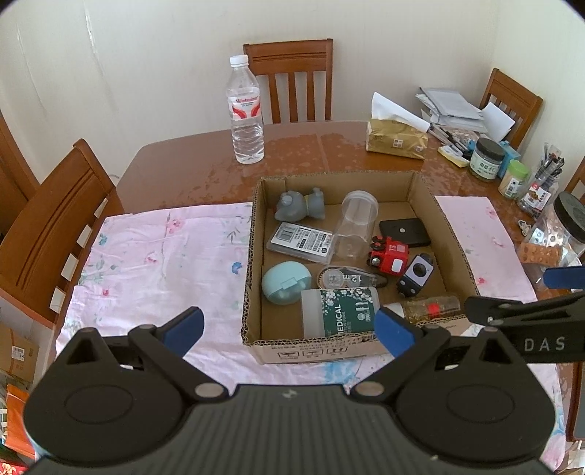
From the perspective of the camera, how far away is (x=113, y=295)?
1.149ft

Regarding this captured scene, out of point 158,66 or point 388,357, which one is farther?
point 158,66

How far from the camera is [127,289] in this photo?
1.168ft

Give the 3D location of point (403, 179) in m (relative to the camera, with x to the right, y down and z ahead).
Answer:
(0.179, -0.104, 0.392)

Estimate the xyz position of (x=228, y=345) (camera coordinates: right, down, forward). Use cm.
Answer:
(-7.3, 11.9, 30.5)

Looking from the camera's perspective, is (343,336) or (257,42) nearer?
(343,336)

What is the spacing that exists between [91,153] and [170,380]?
0.64 meters

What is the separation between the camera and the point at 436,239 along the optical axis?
34.0cm

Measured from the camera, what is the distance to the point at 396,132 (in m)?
0.50

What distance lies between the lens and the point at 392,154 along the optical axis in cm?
53.0

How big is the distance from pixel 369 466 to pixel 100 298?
0.44 metres

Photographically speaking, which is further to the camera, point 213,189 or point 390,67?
point 390,67

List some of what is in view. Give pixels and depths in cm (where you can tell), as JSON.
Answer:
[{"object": "gold tissue pack", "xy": [396, 140], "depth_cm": 50.3}, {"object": "mint case", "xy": [286, 282], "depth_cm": 31.0}, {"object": "clear jar", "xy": [354, 222]}, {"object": "grey toy", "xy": [299, 206], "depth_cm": 37.0}, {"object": "red toy train", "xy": [389, 256], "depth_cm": 30.8}, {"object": "water bottle", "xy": [246, 117]}]

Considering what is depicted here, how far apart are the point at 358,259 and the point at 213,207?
25.5cm

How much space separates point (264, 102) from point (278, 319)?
1.10m

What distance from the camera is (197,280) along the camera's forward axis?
14.28 inches

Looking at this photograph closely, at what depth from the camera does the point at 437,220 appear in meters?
0.34

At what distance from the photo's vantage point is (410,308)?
10.30 inches
